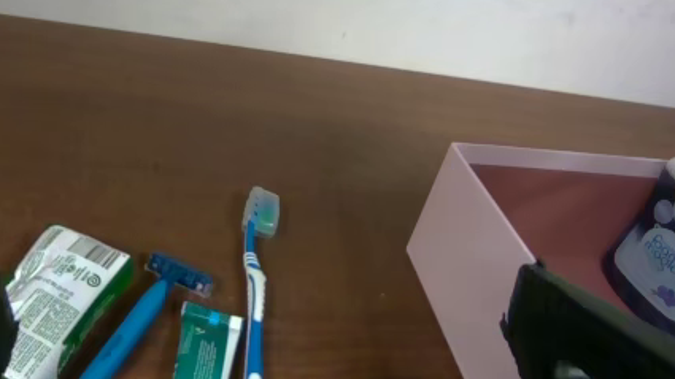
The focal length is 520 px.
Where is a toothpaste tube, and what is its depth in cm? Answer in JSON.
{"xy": [212, 329], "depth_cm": 27.1}
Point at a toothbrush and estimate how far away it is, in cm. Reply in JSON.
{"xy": [261, 210], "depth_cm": 35.6}
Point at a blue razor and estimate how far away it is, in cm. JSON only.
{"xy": [177, 273], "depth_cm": 30.0}
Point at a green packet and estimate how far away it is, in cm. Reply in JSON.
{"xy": [75, 271], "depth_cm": 26.2}
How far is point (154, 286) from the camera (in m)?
0.28
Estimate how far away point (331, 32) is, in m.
0.63
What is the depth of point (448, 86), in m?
0.63
